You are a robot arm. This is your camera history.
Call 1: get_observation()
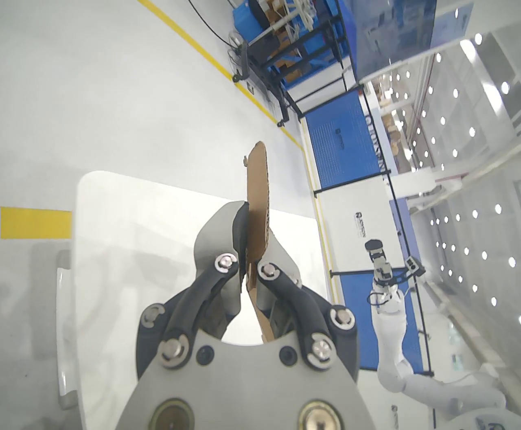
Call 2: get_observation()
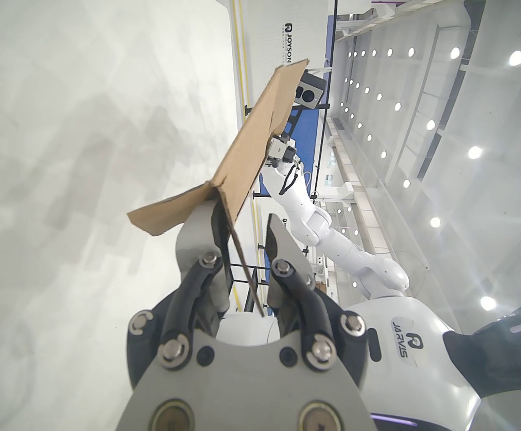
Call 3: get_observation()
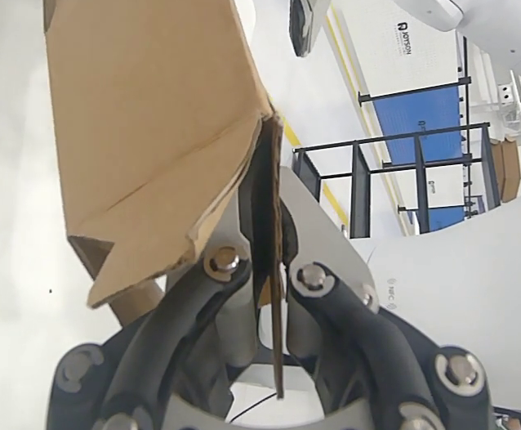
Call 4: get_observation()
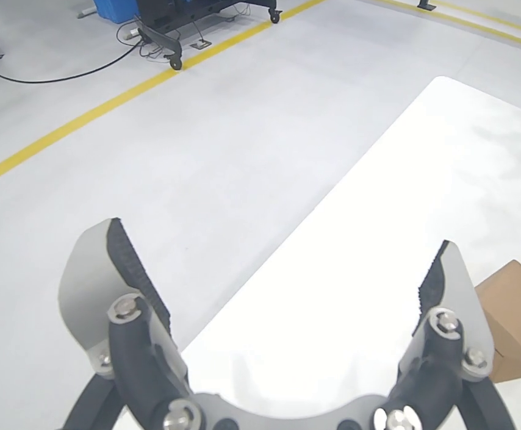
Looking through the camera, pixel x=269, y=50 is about two hundred five centimetres away.
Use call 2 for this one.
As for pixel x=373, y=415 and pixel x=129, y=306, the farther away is pixel x=373, y=415.
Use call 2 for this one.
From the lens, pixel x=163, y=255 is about thirty-one centimetres away.
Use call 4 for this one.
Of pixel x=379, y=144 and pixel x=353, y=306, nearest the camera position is pixel x=353, y=306.
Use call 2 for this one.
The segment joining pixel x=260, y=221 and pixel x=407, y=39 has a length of five hundred thirty-seven centimetres.
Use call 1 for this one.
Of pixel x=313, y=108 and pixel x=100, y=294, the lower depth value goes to pixel x=100, y=294.
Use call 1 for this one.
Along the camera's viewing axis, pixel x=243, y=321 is forty centimetres out.
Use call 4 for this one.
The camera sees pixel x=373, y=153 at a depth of forty-nine centimetres.
